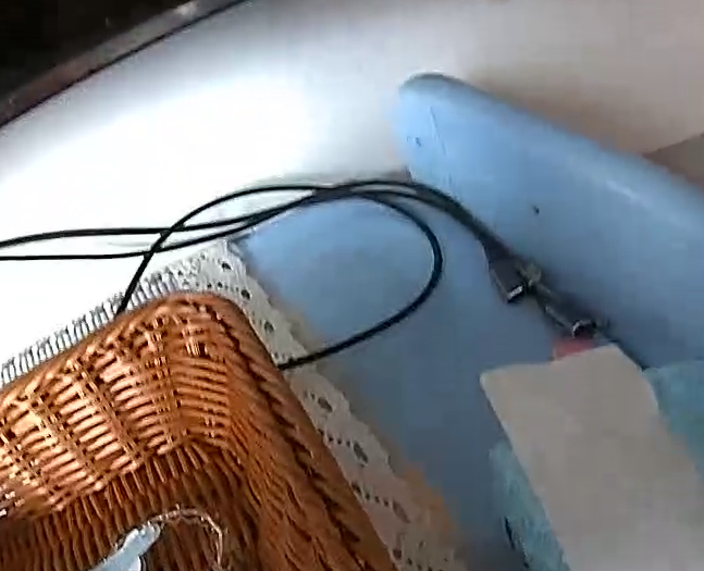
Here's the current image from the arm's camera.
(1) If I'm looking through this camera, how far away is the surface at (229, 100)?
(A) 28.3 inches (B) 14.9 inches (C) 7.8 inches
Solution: B
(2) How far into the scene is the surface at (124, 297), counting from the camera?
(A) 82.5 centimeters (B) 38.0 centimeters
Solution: B
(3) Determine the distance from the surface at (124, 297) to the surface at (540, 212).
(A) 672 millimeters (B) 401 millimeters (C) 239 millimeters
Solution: C
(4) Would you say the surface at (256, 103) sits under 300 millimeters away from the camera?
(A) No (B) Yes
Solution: A
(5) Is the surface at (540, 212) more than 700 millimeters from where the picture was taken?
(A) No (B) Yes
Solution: A
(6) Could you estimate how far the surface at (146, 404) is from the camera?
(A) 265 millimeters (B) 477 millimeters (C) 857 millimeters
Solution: A
